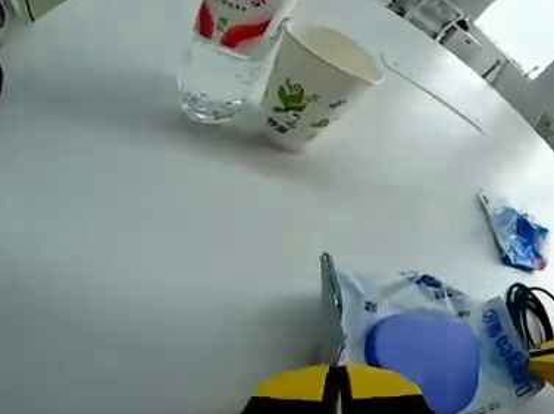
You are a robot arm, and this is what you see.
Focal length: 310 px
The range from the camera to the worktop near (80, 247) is fourteen centimetres.
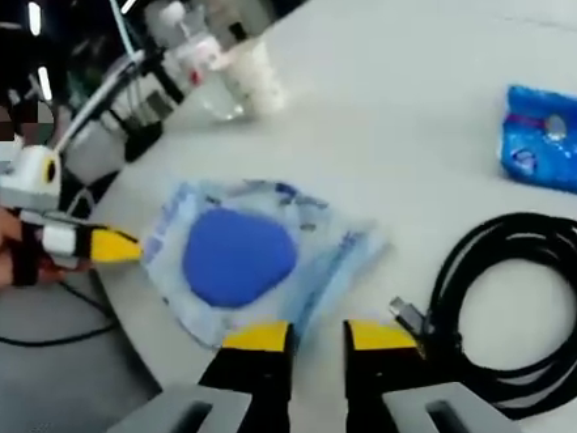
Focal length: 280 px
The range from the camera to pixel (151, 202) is thirty-three centimetres.
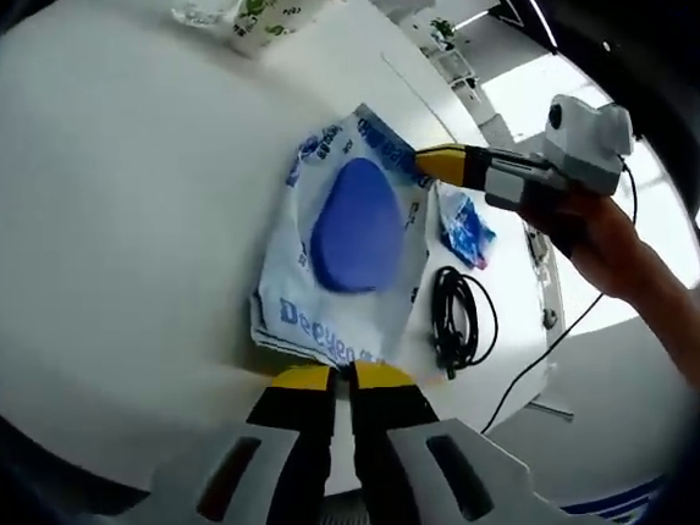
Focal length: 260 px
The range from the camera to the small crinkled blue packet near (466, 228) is thirty-two centimetres.
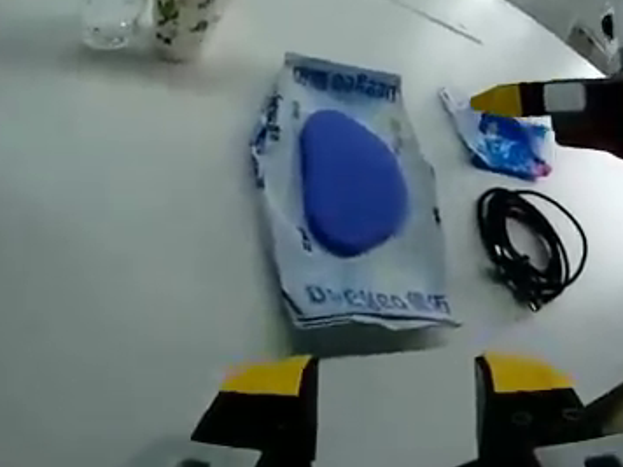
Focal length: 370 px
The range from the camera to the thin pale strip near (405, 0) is forty-nine centimetres.
